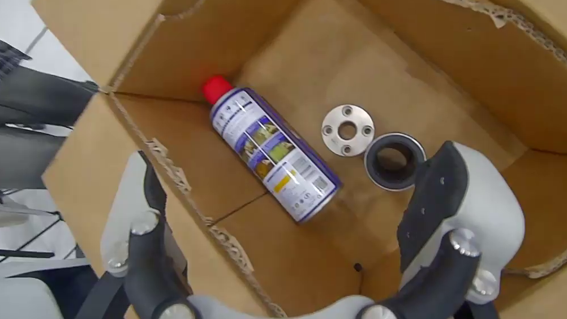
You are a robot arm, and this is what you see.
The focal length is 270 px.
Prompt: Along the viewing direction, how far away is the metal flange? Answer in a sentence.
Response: The metal flange sits 30.3 cm from the camera.

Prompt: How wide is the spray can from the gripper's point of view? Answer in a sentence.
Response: The spray can measures 6.0 cm across.

